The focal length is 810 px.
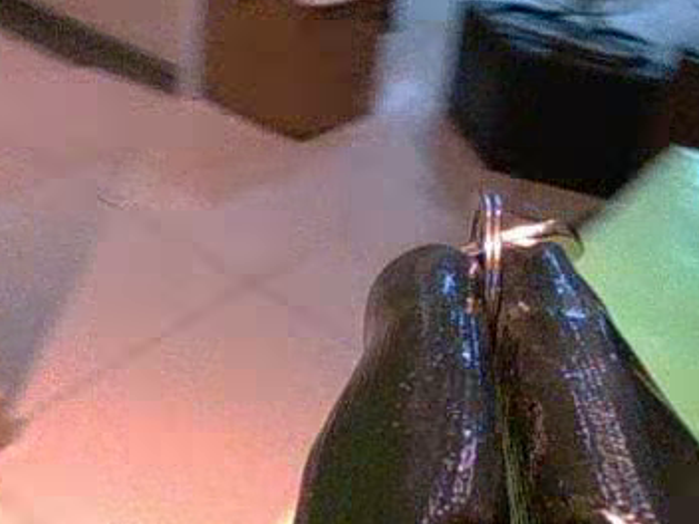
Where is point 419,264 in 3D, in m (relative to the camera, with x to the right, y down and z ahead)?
(0.008, 0.000, 0.090)

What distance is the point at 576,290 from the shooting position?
82 mm

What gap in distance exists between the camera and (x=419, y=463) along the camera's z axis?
6.1 centimetres

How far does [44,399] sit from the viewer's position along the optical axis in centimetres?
112.4

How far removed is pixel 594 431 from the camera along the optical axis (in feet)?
0.205

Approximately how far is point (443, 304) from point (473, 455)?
0.068ft

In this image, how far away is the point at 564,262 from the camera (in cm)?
8.8

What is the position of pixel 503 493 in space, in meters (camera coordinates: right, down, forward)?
(0.012, 0.018, 0.063)

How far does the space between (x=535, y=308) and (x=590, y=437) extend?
0.71 inches

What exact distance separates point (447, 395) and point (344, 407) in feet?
0.034

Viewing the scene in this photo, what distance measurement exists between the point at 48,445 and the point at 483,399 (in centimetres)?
109.1

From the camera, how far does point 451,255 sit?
9.1cm

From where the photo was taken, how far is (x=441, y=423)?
0.064m

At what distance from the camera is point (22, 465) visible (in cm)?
103.8

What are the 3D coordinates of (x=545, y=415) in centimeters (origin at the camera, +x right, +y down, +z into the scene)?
(1.6, 1.3, 6.5)

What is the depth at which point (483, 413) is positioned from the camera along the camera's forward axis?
6.7cm
